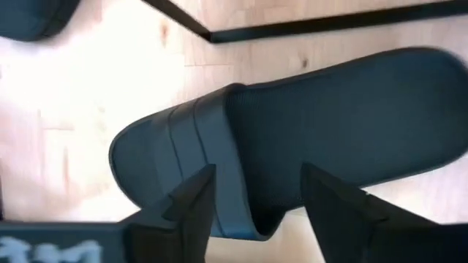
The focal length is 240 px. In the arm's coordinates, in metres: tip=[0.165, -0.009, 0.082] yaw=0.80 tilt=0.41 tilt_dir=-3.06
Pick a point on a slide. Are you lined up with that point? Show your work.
Slide: pixel (293, 131)
Spot straight below the gripper: (277, 151)
Gap right in the image ≈ 0.011 m
Gap up in the image ≈ 0.013 m
Image right, in the arm's axes = (cos(yaw), sin(yaw)) = (cos(0.80), sin(0.80)) = (0.697, 0.717)
Image up, in the arm's axes = (-sin(yaw), cos(yaw)) = (-0.717, 0.697)
Move = gap right * image right + gap up * image up = 0.011 * (0.697, 0.717) + 0.013 * (-0.717, 0.697) = (-0.002, 0.017) m
Target = tip + move = (0.165, -0.009) + (-0.002, 0.017) = (0.163, 0.008) m
Length of the move = sqrt((-0.002)^2 + 0.017^2) = 0.017 m
Lined up (within 0.02 m)? 0.017 < 0.02, so yes
